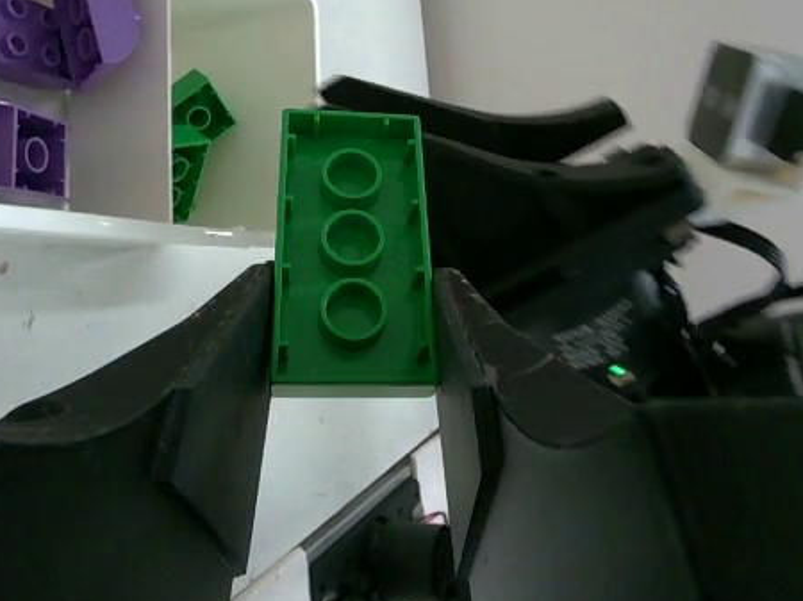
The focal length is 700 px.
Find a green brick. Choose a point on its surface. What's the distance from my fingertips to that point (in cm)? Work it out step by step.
Where the fingertips would meet: at (365, 282), depth: about 14.9 cm
Green brick: at (350, 257), depth: about 14.8 cm
Ahead = object depth - fingertip depth = 14.8 - 14.9 = -0.1 cm
Right of the fingertips: about -0.3 cm
Down from the fingertips: about -0.5 cm
Distance = sqrt(ahead^2 + right^2 + down^2) = sqrt((-0.1)^2 + (-0.3)^2 + (-0.5)^2) = 0.6 cm
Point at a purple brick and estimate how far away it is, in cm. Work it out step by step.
Position in the image: (25, 159)
Edge pixels: (26, 190), (29, 113)
Span in pixels = sqrt((29 - 26)^2 + (190 - 113)^2) = 77 px
True span: about 3.0 cm
Distance = focal length * true span / span in pixels = 700 * 3.0 / 77 = 27.3 cm
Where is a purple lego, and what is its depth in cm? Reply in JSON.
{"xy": [97, 16], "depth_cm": 27.9}
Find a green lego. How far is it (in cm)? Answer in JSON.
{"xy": [188, 143], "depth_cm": 33.5}
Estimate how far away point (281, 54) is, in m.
0.374
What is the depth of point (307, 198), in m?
0.153
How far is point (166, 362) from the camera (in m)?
0.092
